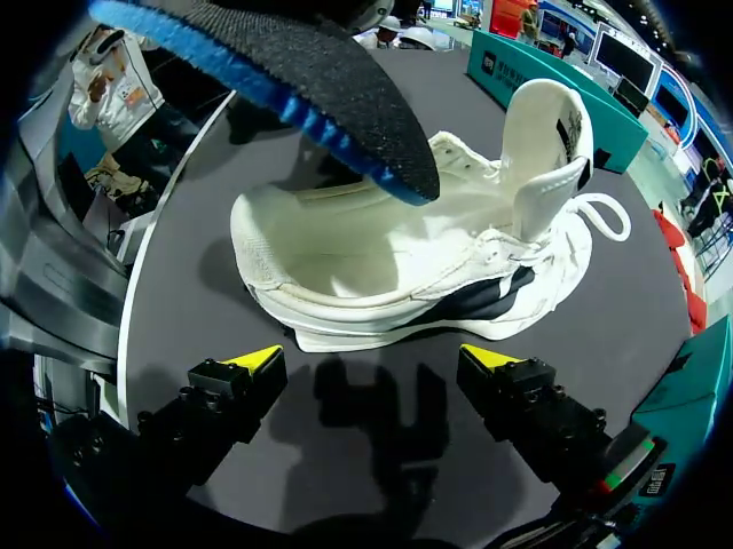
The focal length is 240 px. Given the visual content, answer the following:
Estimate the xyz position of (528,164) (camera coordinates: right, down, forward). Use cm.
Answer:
(8.3, -5.3, 10.2)

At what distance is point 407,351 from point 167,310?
0.258 metres

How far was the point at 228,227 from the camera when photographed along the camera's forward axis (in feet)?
0.796

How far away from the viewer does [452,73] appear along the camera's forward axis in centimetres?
44.8

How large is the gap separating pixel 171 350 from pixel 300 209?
0.218m

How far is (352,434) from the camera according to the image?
0.149 m

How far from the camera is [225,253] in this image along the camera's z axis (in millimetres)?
226

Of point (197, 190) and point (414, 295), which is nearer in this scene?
point (414, 295)

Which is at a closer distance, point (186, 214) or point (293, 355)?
point (293, 355)

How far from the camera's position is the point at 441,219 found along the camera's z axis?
0.485 ft

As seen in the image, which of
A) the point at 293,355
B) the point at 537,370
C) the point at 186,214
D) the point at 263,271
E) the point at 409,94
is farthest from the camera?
the point at 409,94

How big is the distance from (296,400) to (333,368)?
41 millimetres

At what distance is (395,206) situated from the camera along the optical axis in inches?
5.42

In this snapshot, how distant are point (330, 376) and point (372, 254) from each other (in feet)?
0.325

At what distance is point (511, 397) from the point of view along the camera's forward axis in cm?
6.5

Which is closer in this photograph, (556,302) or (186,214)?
(556,302)

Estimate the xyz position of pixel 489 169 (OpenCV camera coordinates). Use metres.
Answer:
(0.067, -0.053, 0.120)

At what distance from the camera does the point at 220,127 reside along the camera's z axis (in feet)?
1.221

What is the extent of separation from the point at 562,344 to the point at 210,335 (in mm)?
334

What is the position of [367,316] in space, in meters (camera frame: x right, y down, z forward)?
(-0.002, 0.024, 0.110)

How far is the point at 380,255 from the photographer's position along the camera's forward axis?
15.8 cm

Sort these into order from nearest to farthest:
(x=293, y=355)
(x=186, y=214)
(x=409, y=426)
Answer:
(x=409, y=426) → (x=293, y=355) → (x=186, y=214)

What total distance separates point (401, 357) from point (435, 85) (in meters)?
0.515
